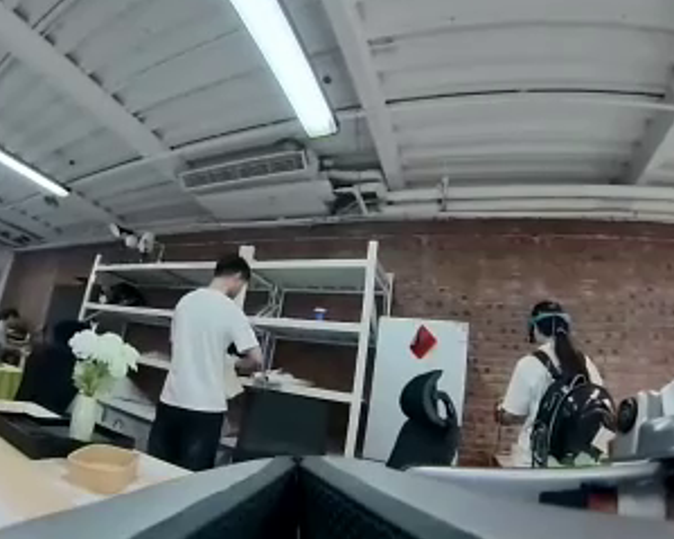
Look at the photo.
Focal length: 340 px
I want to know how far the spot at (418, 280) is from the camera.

2.727m

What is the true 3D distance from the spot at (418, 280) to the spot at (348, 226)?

0.814m

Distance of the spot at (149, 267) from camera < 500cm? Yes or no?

yes

